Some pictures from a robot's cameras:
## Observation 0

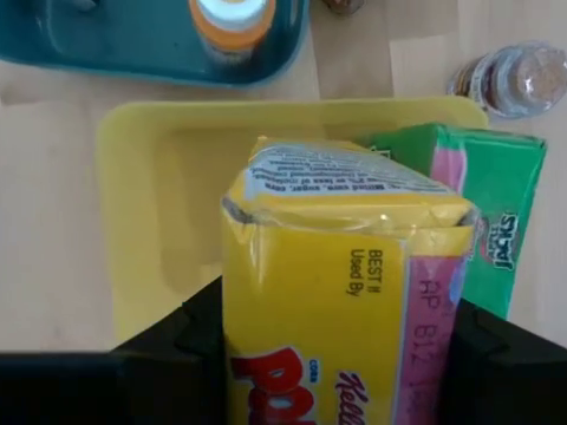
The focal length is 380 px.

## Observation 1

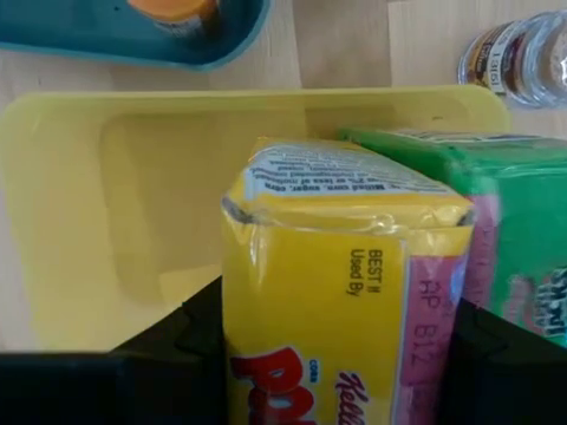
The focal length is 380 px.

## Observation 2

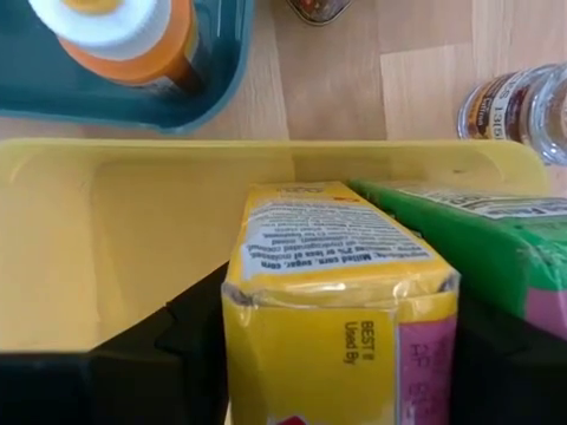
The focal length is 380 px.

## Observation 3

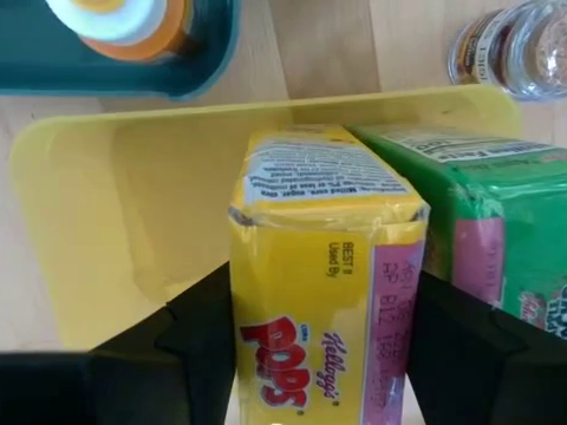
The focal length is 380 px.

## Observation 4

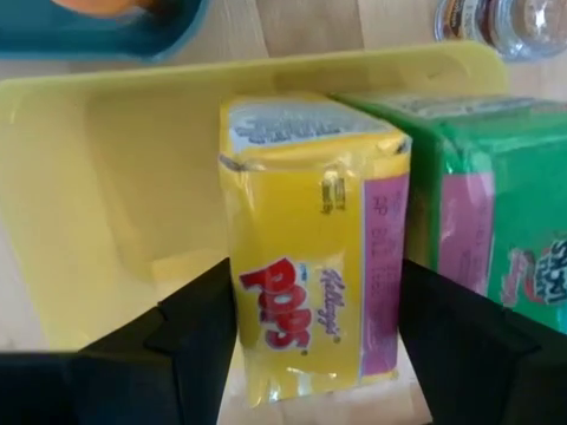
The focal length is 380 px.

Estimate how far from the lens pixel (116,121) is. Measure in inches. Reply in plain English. 7.5 inches or so.
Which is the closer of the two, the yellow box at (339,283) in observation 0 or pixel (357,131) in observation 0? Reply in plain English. The closer one is the yellow box at (339,283) in observation 0.
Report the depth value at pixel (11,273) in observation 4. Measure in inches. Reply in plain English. It's about 8.3 inches away.
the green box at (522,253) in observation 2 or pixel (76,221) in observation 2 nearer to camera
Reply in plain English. The green box at (522,253) in observation 2 is closest.
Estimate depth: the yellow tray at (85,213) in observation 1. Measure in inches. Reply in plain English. Its depth is about 8.0 inches.
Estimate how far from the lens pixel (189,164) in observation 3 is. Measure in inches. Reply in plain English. 8.0 inches or so.
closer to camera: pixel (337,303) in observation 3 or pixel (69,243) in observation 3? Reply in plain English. Pixel (337,303) in observation 3 is closer to the camera.
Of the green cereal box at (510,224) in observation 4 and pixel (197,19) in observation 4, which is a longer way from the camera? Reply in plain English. Pixel (197,19) in observation 4, by depth.
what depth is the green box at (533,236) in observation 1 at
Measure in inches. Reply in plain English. About 3.6 inches.
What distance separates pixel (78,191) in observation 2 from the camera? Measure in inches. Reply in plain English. Around 7.0 inches.
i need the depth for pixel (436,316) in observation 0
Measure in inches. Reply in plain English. Roughly 2.5 inches from the viewpoint.
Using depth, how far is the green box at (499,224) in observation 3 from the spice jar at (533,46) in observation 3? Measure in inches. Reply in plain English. Around 3.8 inches.
